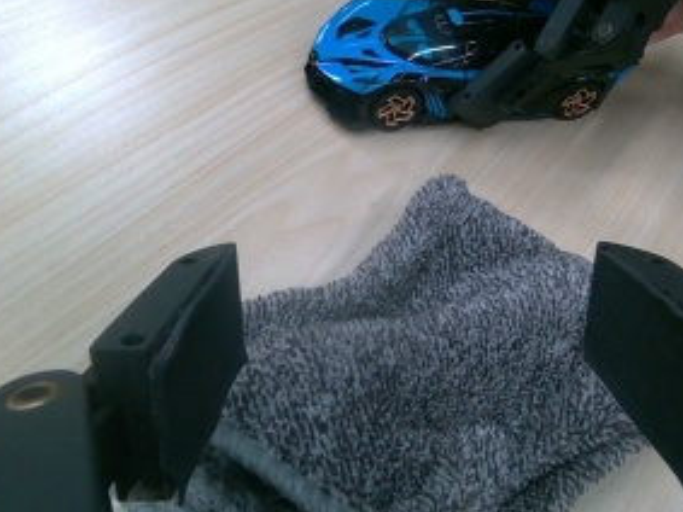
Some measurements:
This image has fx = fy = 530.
Q1. Looking at this photo, would you say the spot at pixel (520, 484) is nearer to the camera than the spot at pixel (549, 138)?
A1. Yes.

Q2. How much distance separates the camera from the spot at pixel (406, 165)? (Unit: mm)
A2. About 220 millimeters.

Q3. depth from camera for the spot at pixel (621, 22)
(Unit: mm)
A3. About 181 millimeters.

Q4. Check which of the spot at pixel (532, 406) and the spot at pixel (51, 117) is farther from the camera.
A4. The spot at pixel (51, 117).

Q5. What depth does the camera see the spot at pixel (428, 206) at? (Unit: mm)
A5. About 173 millimeters.

